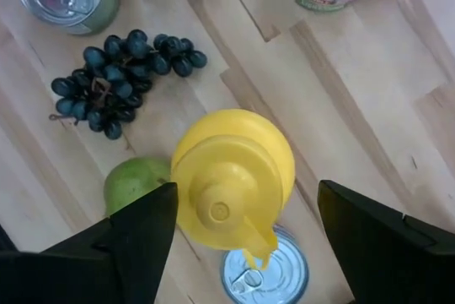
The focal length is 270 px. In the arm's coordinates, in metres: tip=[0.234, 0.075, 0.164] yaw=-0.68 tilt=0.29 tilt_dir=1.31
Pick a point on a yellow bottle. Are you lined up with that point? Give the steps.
Yellow bottle: at (232, 176)
Where the gripper would land: (255, 197)
Gap right in the picture ≈ -0.008 m
Gap up in the picture ≈ 0.009 m
Picture right, in the arm's axes = (cos(yaw), sin(yaw)) = (cos(-0.68), sin(-0.68)) = (0.778, -0.629)
Picture up, in the arm's axes = (-sin(yaw), cos(yaw)) = (0.629, 0.778)
Move = gap right · picture right + gap up · picture up = -0.008 · (0.778, -0.629) + 0.009 · (0.629, 0.778) = (-0.001, 0.012) m
New position = tip + move = (0.234, 0.075) + (-0.001, 0.012) = (0.233, 0.087) m
Length of the move = √((-0.001)² + 0.012²) = 0.012 m
Lined up (within 0.02 m)? 0.012 < 0.02, so yes
